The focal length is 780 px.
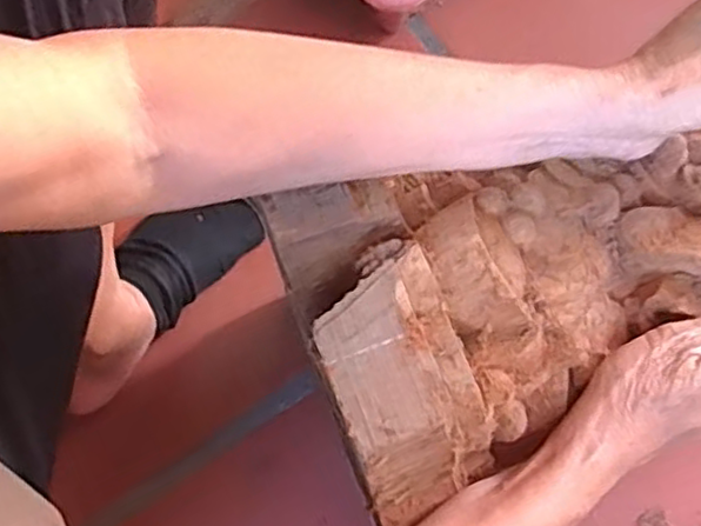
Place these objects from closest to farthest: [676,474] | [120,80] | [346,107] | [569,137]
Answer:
[120,80] → [346,107] → [569,137] → [676,474]

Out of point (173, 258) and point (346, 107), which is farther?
point (173, 258)

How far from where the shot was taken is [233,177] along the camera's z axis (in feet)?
1.08

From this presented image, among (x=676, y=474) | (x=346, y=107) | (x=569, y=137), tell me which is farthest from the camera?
(x=676, y=474)

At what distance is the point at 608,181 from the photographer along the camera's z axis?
0.43 m

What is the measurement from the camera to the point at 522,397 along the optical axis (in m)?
0.40

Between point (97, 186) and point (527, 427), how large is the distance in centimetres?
24.0

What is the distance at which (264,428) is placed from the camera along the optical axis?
2.147 feet

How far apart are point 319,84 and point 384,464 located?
0.17 metres

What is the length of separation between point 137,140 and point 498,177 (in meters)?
0.21

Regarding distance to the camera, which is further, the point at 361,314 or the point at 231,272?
the point at 231,272

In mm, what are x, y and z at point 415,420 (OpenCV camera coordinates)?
(30, 73, 356)

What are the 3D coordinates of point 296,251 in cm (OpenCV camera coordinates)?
(-2.7, -0.6, 39.3)

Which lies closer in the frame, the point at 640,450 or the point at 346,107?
the point at 346,107

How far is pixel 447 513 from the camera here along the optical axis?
0.37 m

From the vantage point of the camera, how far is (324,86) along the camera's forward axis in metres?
0.33

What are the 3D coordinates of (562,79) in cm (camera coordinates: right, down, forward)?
(9.6, -8.3, 34.9)

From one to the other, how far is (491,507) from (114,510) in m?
0.39

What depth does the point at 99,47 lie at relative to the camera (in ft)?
0.97

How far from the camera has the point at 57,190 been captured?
28.9 cm

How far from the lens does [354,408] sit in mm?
358

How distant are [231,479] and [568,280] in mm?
368

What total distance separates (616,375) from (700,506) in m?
0.32
